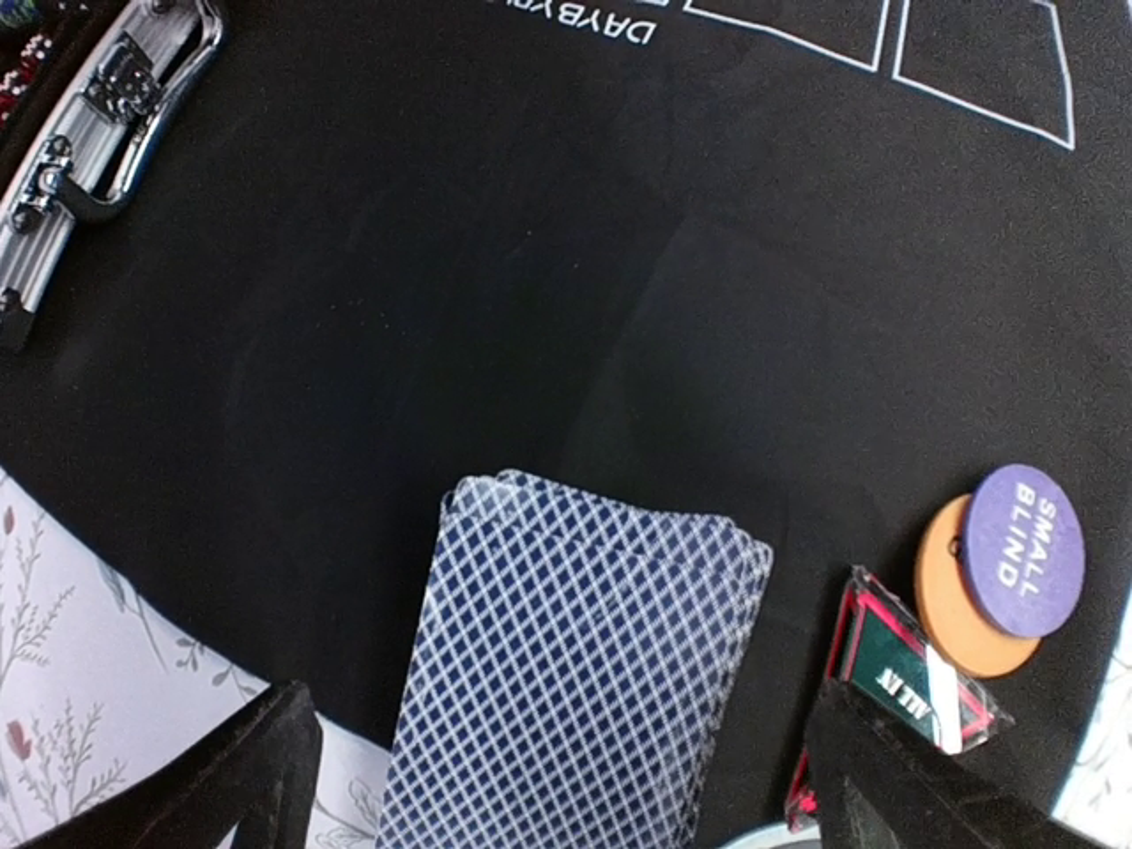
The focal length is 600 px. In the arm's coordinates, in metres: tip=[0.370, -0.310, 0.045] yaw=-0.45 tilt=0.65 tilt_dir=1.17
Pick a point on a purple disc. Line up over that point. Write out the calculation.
Purple disc: at (1023, 543)
Going straight down, the gripper lands at: (566, 698)
Offset right in the image ≈ 0.118 m
Offset up in the image ≈ 0.024 m
Image right, in the arm's axes = (cos(yaw), sin(yaw)) = (cos(-0.45), sin(-0.45)) = (0.900, -0.435)
Image up, in the arm's axes = (-sin(yaw), cos(yaw)) = (0.435, 0.900)
Move = offset right × image right + offset up × image up = 0.118 × (0.900, -0.435) + 0.024 × (0.435, 0.900) = (0.117, -0.030) m
New position = tip + move = (0.370, -0.310) + (0.117, -0.030) = (0.487, -0.340) m
Distance to move = √(0.117² + (-0.030)²) = 0.121 m
Already lined up (within 0.02 m)? 0.121 ≥ 0.02, so no
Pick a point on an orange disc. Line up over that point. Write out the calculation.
Orange disc: at (984, 653)
Going straight down, the gripper lands at: (566, 698)
Offset right in the image ≈ 0.103 m
Offset up in the image ≈ -0.002 m
Image right, in the arm's axes = (cos(yaw), sin(yaw)) = (cos(-0.45), sin(-0.45)) = (0.900, -0.435)
Image up, in the arm's axes = (-sin(yaw), cos(yaw)) = (0.435, 0.900)
Move = offset right × image right + offset up × image up = 0.103 × (0.900, -0.435) + (-0.002) × (0.435, 0.900) = (0.092, -0.047) m
New position = tip + move = (0.370, -0.310) + (0.092, -0.047) = (0.462, -0.357) m
Distance to move = √(0.092² + (-0.047)²) = 0.103 m
Already lined up (within 0.02 m)? 0.103 ≥ 0.02, so no
